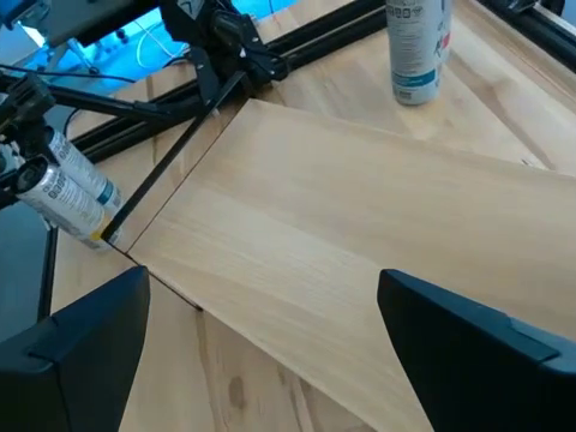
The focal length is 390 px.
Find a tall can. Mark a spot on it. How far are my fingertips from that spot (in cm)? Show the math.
Where the fingertips would meet: pixel (274, 281), depth ≈ 10.9 cm
Tall can: pixel (417, 89), depth ≈ 47.5 cm
Ahead = object depth − fingertip depth = 47.5 − 10.9 = 36.6 cm
Right of the fingertips ≈ 21.0 cm
Down from the fingertips ≈ -17.3 cm
Total distance = √(ahead² + right² + down²) = √(36.6² + 21.0² + (-17.3)²) = 45.6 cm
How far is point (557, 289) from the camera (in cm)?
21.5
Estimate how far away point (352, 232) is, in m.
0.280
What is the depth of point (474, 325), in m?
0.071
